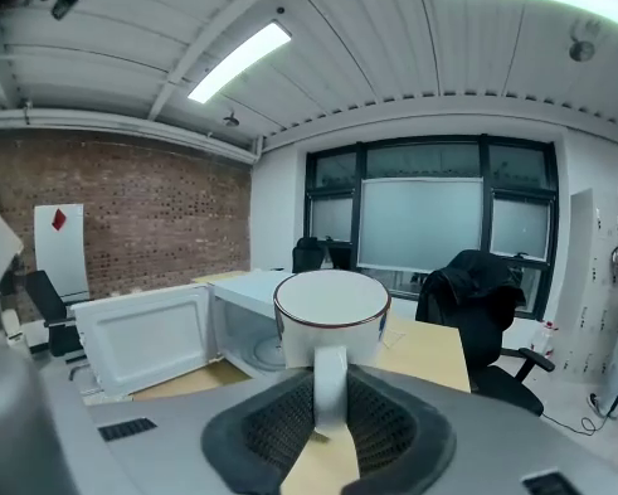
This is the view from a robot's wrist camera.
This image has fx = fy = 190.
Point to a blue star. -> The camera can't see the blue star from here.
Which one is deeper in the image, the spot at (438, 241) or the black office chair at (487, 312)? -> The spot at (438, 241)
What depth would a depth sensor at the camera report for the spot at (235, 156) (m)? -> 3.19 meters
